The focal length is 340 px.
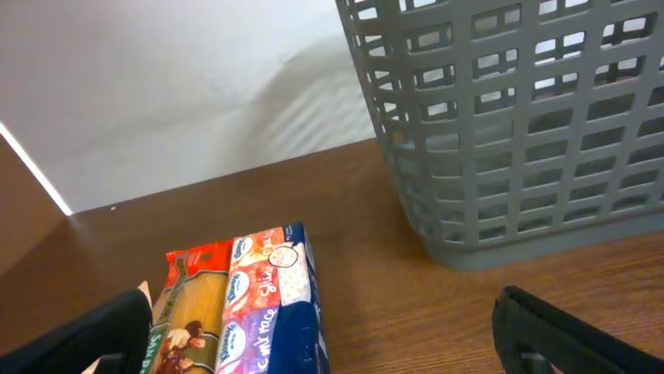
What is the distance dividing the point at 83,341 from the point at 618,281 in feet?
1.124

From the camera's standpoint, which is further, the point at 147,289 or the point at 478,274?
the point at 147,289

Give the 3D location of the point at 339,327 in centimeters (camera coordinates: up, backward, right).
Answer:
(-12.2, -29.4, 0.6)

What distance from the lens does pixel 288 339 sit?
236 mm

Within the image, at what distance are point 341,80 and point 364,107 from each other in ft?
0.205

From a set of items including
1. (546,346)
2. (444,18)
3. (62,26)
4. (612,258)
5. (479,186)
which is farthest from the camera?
(62,26)

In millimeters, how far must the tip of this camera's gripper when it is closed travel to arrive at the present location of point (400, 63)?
159

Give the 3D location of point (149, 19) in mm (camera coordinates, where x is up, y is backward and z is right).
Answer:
(261, -516, -284)

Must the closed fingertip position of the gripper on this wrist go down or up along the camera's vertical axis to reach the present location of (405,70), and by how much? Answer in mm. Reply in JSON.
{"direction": "up", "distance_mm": 105}

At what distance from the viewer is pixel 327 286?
1.114 feet

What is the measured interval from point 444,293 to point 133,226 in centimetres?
50.7

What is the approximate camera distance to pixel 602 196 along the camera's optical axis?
0.842 feet

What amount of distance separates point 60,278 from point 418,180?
1.715 ft

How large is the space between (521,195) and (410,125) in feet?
0.337

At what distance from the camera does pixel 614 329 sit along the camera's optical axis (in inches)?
9.20

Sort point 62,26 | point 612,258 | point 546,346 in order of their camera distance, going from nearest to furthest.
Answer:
point 546,346 < point 612,258 < point 62,26

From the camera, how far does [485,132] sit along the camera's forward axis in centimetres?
22.3

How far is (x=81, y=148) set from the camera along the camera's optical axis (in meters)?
0.613

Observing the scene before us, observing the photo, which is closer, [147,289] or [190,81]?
[147,289]

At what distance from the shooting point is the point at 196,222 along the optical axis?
516mm

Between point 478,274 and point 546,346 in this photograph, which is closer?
point 546,346

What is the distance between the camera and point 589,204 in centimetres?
26.1

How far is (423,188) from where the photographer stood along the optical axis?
26.4 cm

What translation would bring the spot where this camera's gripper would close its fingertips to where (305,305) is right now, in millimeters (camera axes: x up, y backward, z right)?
(-56, -162, -20)

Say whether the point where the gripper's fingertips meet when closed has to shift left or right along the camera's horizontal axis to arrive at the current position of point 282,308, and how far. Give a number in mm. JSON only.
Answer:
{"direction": "left", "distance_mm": 38}

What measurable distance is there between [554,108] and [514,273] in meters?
0.154

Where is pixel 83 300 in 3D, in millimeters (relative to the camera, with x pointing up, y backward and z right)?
(-142, -420, -315)
